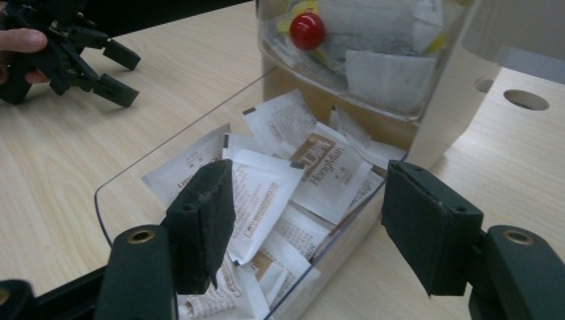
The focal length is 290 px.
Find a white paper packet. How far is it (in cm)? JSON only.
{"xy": [281, 120], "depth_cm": 21.3}
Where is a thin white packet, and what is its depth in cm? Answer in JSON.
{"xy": [267, 176], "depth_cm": 17.2}
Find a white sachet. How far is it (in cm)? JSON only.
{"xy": [233, 302], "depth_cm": 13.9}
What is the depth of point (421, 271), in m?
0.078
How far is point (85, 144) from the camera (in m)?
0.282
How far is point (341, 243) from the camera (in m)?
0.161
